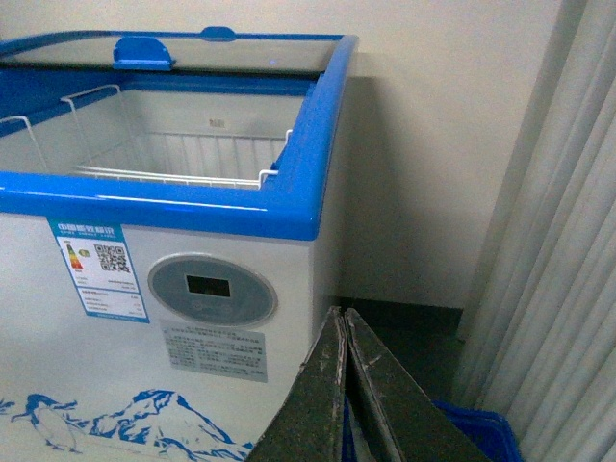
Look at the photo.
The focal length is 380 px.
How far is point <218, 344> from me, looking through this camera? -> 365 millimetres
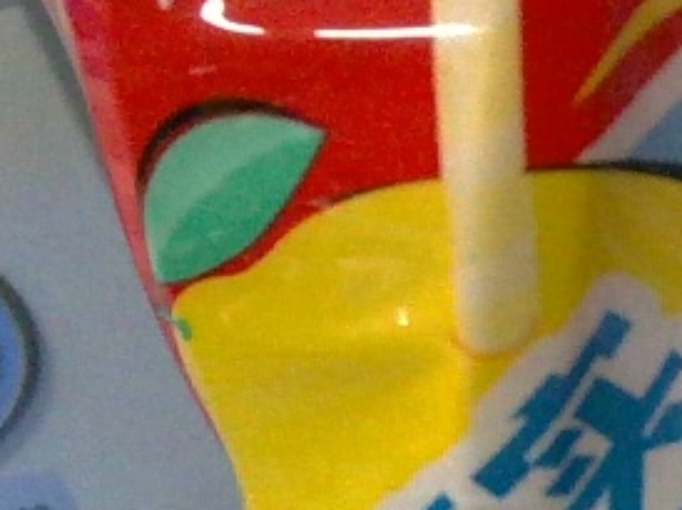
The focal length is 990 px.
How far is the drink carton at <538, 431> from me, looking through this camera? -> 59 millimetres
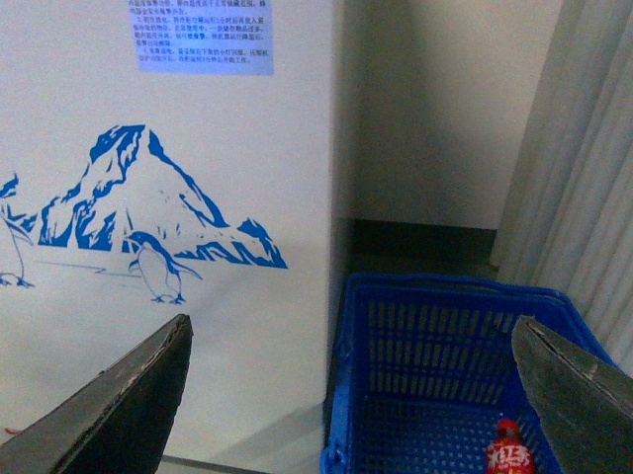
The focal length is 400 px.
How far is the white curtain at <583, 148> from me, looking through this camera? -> 597 millimetres
